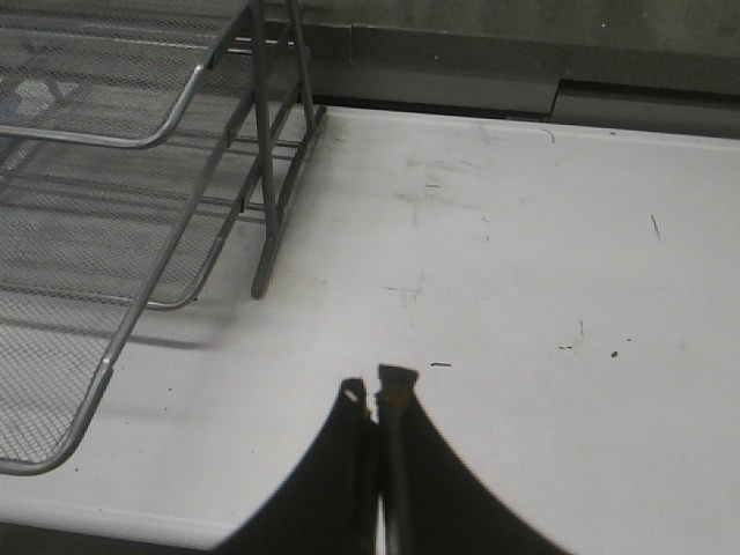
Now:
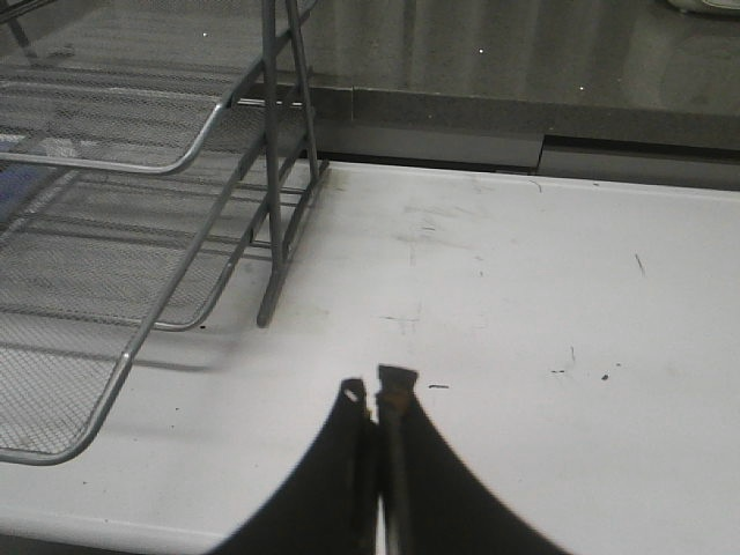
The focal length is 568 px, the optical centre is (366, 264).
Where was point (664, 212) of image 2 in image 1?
[683, 165]
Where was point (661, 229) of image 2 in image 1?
[680, 185]
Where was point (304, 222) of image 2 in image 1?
[300, 179]
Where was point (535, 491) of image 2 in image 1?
[538, 479]
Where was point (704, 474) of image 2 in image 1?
[712, 460]
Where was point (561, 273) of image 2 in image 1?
[572, 236]
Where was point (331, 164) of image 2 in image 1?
[328, 110]
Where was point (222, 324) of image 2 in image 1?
[215, 295]
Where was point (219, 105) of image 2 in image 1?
[199, 67]
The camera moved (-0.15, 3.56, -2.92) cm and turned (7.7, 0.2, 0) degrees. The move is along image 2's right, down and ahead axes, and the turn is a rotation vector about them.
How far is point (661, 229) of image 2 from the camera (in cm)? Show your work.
Same point in image 1: (680, 185)
Lens distortion: small
Corrected for the turn = (680, 185) rotated by (-7.7, -0.2, 0) degrees = (674, 262)
Disparity in y = 262 - 229 = 33 px
Pixels from centre = 262 - 264 = -2 px
Depth = (focal length * move down - pixels from centre * move ahead) / disparity = (568 * 3.56 - (-2) * (-2.92)) / 33 = (2022.08 - 5.84) / 33 = 2016.24 / 33 = 61.1 cm
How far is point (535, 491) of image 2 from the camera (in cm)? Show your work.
Same point in image 1: (538, 479)
Lens distortion: small
Corrected for the turn = (538, 479) rotated by (-7.7, -0.2, 0) degrees = (547, 571)
Disparity in y = 571 - 491 = 80 px
Pixels from centre = 571 - 264 = 307 px
Depth = (focal length * move down - pixels from centre * move ahead) / disparity = (568 * 3.56 - 307 * (-2.92)) / 80 = (2022.08 - (-896.44)) / 80 = 2918.52 / 80 = 36.5 cm
